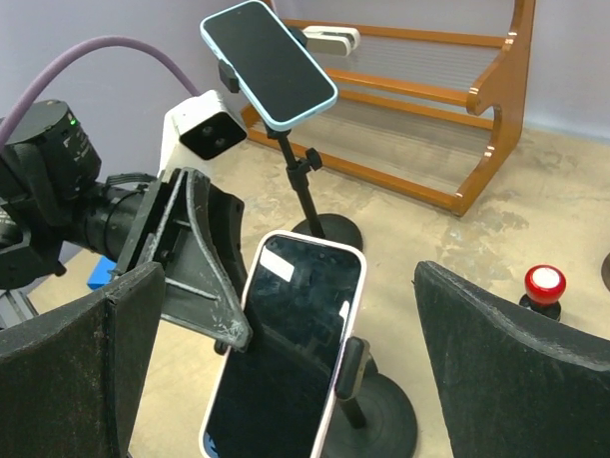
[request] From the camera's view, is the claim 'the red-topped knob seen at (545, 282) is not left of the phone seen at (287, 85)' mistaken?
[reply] no
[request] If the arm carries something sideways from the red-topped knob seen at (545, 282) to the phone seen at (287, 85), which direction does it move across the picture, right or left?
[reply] left
